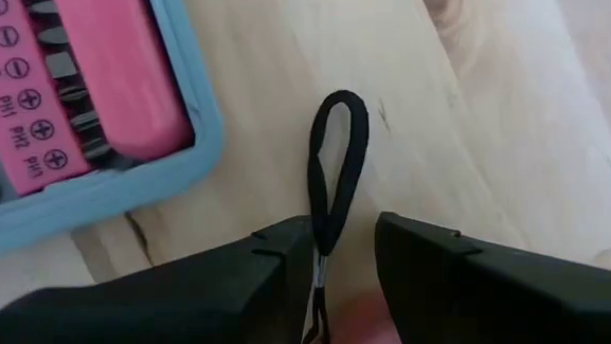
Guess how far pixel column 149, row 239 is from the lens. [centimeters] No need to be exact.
around 10 centimeters

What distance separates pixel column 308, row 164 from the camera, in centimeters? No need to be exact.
around 10 centimeters

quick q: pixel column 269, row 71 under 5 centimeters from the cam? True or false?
false

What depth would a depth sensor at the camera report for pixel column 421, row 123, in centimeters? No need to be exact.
around 10 centimeters

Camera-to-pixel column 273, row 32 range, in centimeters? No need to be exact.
around 10 centimeters

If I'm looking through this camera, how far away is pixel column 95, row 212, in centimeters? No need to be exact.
around 8 centimeters

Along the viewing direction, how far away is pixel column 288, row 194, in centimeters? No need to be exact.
around 10 centimeters

